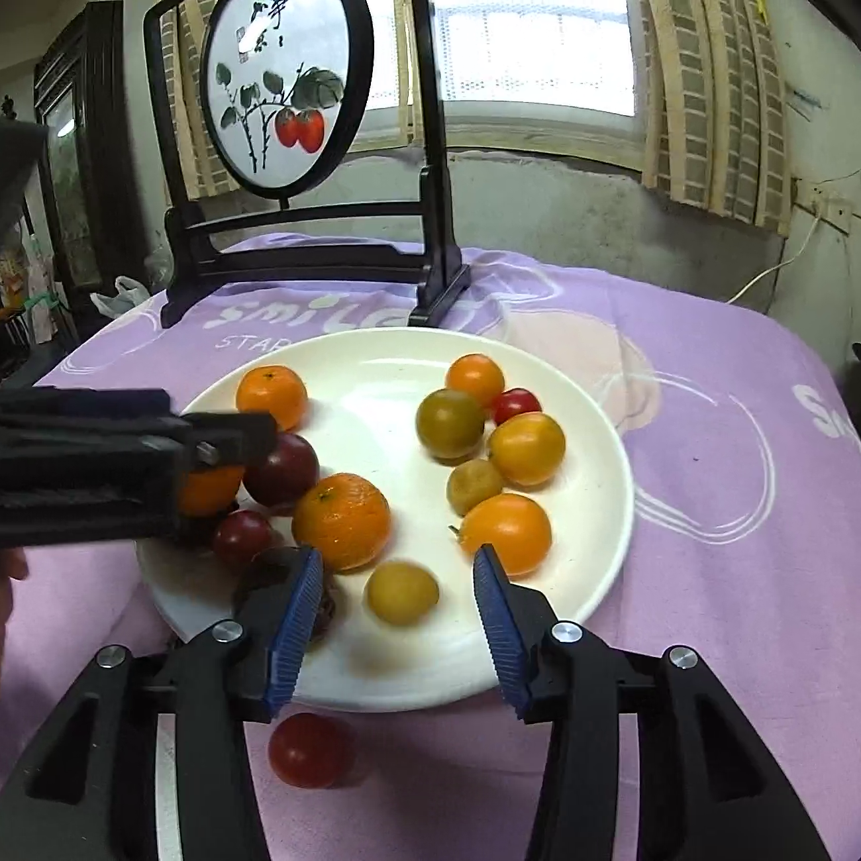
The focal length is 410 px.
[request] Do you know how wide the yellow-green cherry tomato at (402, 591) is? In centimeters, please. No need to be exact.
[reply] 3
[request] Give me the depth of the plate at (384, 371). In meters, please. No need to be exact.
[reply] 0.29
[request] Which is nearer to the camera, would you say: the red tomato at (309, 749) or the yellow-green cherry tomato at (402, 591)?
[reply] red tomato
